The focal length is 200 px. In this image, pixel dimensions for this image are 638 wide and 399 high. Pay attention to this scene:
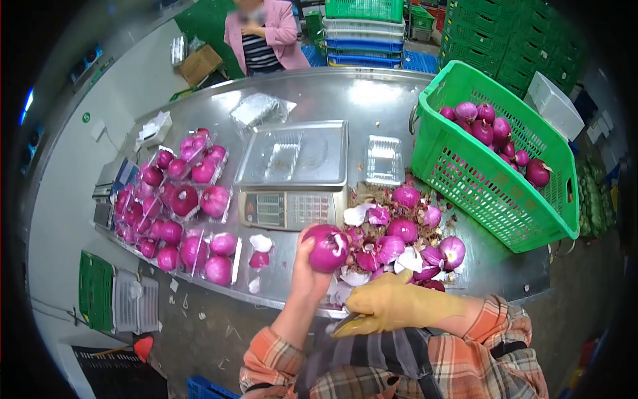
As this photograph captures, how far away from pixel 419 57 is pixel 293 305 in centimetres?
302.4

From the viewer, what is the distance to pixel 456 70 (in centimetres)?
48.3

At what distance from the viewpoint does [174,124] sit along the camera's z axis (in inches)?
43.63

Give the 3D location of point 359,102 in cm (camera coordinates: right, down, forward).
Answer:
(16.2, -45.1, 83.2)

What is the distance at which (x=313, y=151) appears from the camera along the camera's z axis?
591 millimetres

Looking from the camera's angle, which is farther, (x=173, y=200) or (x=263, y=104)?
(x=263, y=104)

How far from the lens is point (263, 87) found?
3.378 ft

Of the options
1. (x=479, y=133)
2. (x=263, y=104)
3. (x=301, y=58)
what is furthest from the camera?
(x=301, y=58)

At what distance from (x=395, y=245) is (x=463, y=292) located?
28.8 centimetres

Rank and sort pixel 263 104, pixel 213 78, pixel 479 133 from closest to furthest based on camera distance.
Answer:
pixel 479 133 < pixel 263 104 < pixel 213 78

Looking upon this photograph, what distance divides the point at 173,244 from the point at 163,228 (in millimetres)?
73

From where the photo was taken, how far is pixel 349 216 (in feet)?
1.80

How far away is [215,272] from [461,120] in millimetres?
910

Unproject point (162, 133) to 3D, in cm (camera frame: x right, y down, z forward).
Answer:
(-100.3, -43.4, 92.4)

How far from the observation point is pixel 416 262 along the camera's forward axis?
0.43 meters

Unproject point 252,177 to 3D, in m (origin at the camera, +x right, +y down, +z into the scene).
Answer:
(-0.212, -0.077, 0.584)

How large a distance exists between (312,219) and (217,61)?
228.0cm

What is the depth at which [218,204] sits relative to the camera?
617 millimetres

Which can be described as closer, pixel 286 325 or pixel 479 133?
pixel 286 325

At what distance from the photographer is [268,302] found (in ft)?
1.60

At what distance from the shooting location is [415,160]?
0.57 meters

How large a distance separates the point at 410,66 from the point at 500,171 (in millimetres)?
2442

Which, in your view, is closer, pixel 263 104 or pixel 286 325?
pixel 286 325
